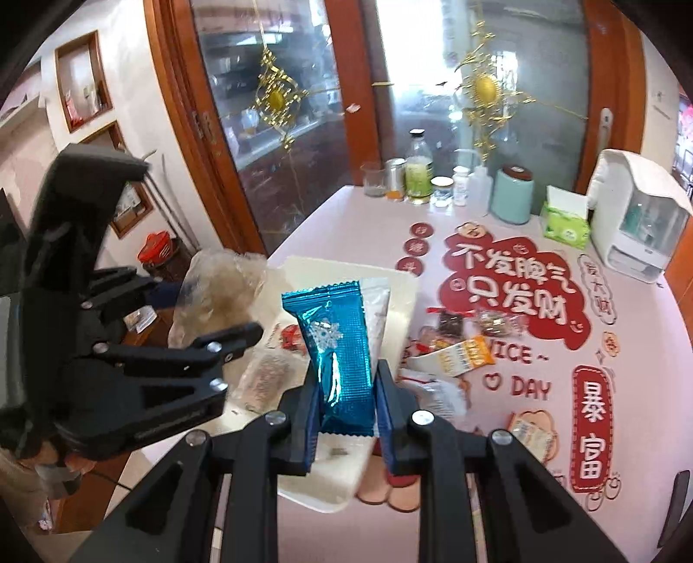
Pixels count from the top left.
- dist the point at (390, 459) to the blue foil packet at (338, 347)?
- 0.052 m
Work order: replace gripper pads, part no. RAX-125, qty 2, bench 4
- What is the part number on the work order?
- RAX-125
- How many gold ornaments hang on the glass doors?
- Two
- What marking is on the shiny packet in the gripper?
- A snowflake-like design
- Which one is farther, camera-wise: the point at (396, 406) or the blue foil packet at (338, 347)?
- The blue foil packet at (338, 347)
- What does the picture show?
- A black gripper holds a shiny blue packet over a pink table with a cream tray, scattered snack packets and red Chinese lettering, while another gripper reaches in from the left.
- What's the depth to the point at (484, 224)?
- 0.575 m
- If I'm looking through this camera, how far away is the point at (390, 459)?
- 0.068 m
